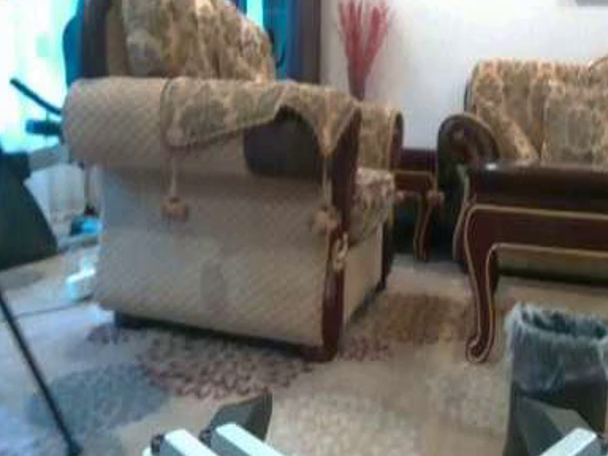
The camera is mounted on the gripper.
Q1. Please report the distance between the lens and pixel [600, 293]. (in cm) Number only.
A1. 241.5

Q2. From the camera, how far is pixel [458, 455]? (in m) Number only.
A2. 1.191

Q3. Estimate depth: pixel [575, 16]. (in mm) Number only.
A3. 3205

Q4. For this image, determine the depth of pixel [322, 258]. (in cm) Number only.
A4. 163.8

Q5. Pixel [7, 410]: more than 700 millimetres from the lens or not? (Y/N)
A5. Y

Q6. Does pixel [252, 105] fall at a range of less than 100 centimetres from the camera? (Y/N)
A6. N

